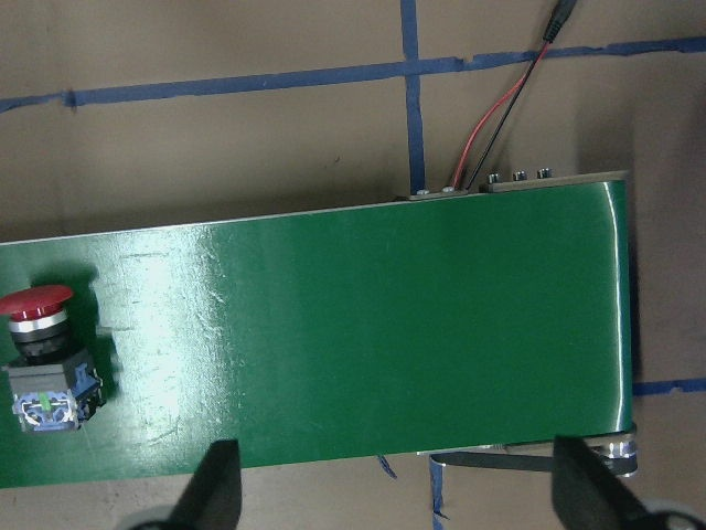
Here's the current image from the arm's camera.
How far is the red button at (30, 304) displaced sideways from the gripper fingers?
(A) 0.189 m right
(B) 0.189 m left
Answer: B
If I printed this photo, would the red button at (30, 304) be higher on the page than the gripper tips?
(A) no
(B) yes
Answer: B
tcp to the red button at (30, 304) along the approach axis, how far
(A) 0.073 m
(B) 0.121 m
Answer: B
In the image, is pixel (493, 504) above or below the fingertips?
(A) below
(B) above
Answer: A
